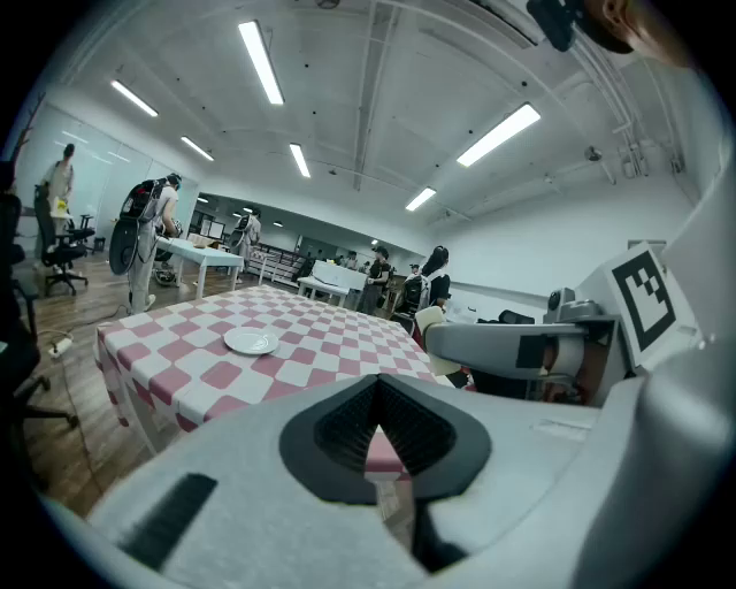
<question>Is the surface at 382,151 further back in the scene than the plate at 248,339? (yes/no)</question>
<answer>Yes.</answer>
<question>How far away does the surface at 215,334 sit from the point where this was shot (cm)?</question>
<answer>About 38.1 centimeters.</answer>
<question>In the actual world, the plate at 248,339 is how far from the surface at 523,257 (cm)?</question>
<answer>About 333.3 centimeters.</answer>
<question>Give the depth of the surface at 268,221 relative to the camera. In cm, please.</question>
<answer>About 511.7 centimeters.</answer>
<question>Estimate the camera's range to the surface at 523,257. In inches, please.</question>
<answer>About 86.3 inches.</answer>
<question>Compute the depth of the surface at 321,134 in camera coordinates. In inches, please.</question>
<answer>About 109.0 inches.</answer>
